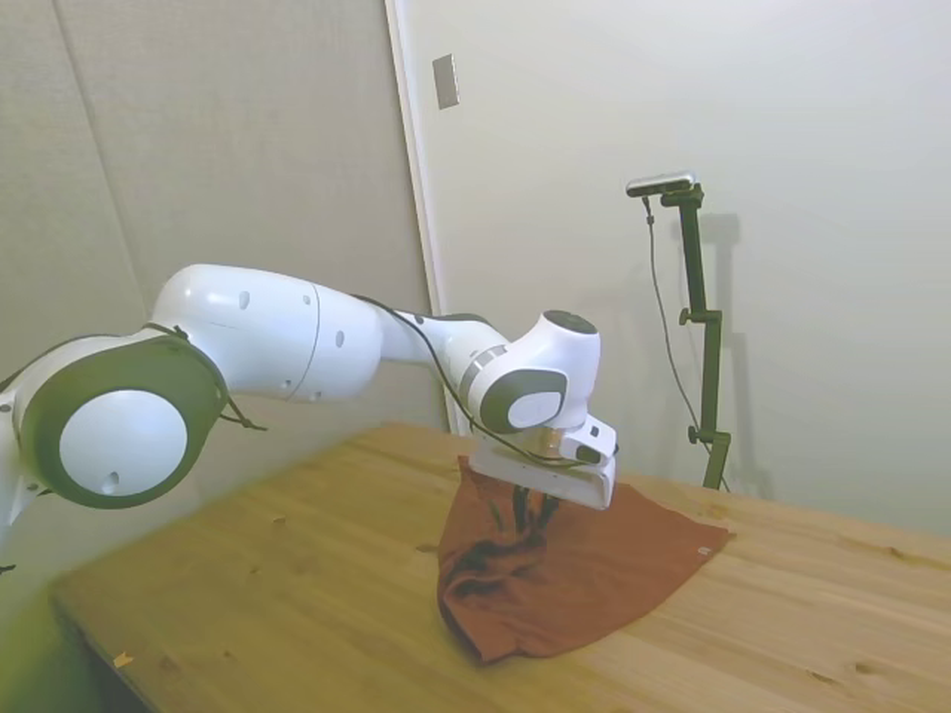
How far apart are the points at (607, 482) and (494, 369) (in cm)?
22.8
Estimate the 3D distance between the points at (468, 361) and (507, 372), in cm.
5.6
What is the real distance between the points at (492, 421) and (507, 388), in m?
0.042
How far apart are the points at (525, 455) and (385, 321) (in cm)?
27.7
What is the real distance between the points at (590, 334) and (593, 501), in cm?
23.5
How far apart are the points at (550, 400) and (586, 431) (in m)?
0.110
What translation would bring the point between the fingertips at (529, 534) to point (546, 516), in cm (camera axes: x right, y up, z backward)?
1.9, 3.6, 3.8
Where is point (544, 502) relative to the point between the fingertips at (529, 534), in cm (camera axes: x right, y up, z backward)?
1.6, 5.7, 4.6
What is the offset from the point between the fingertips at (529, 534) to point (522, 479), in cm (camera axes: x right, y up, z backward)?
-1.5, 9.2, 5.9
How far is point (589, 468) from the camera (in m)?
0.741
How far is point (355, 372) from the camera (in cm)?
51.7
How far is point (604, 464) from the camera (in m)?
0.726
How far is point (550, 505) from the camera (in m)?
0.807
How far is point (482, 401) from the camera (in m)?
0.640
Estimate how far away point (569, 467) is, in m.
0.765
